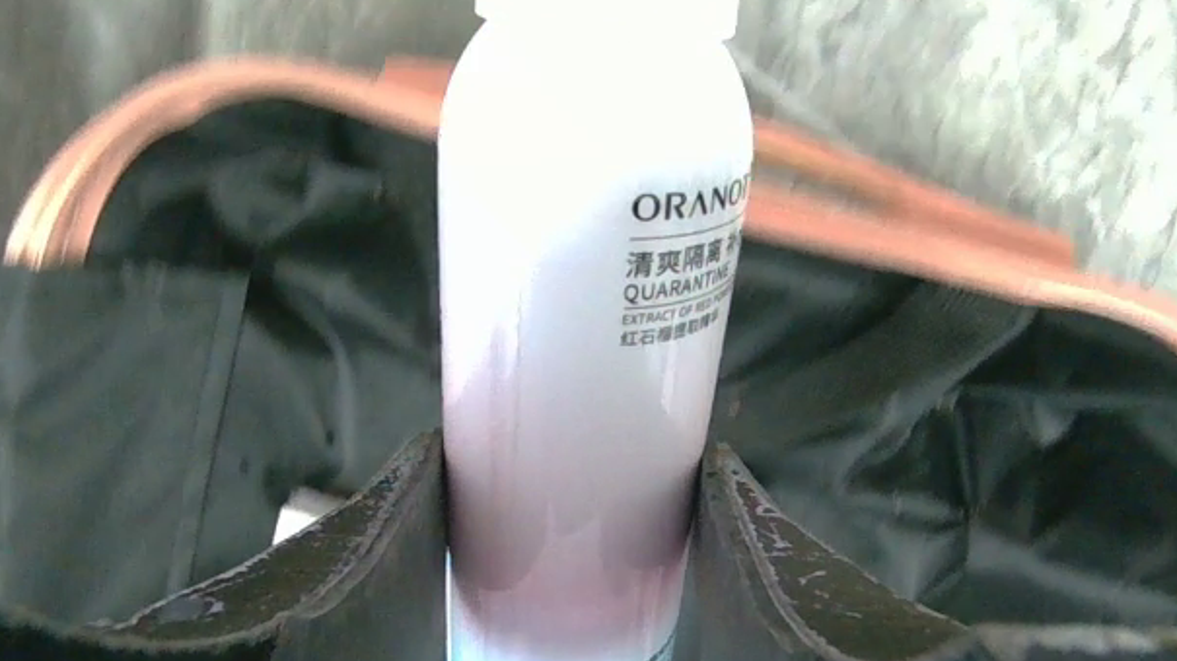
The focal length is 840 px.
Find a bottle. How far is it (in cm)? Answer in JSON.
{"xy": [598, 139], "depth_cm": 10.0}
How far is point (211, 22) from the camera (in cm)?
35.7
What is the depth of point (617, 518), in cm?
12.7
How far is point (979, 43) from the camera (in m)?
0.308
